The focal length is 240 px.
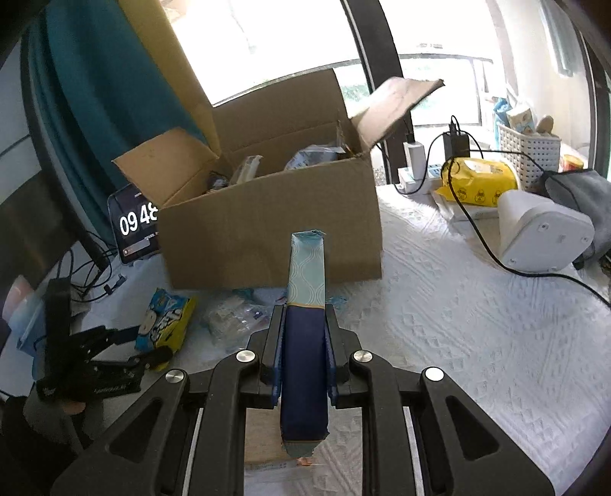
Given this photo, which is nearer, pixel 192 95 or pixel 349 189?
pixel 349 189

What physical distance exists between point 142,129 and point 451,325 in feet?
2.035

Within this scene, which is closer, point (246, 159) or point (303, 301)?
point (303, 301)

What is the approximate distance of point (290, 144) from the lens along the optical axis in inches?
16.41

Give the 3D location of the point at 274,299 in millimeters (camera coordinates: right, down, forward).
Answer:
(-32, 58, 268)

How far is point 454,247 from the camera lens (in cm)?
24.5

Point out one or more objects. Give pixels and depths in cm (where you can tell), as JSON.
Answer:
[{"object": "open cardboard box", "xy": [275, 229], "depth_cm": 23.9}, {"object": "white basket", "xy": [531, 153]}, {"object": "yellow pack", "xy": [477, 183], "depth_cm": 23.3}]

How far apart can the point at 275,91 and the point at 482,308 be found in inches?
18.60

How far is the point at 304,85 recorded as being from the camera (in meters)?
0.364

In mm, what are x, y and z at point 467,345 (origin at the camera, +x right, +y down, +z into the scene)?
(143, 83, 154)

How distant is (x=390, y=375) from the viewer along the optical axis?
66mm

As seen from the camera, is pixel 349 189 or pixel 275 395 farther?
pixel 349 189

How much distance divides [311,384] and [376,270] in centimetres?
17.2

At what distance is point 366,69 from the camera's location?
0.369 meters

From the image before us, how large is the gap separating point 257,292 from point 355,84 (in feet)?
6.021

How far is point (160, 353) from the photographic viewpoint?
0.201 meters

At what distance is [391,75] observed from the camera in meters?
0.334

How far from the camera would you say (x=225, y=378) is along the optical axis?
0.066 metres
